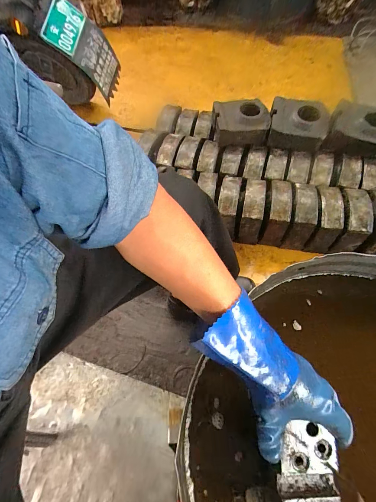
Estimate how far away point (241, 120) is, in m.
0.869
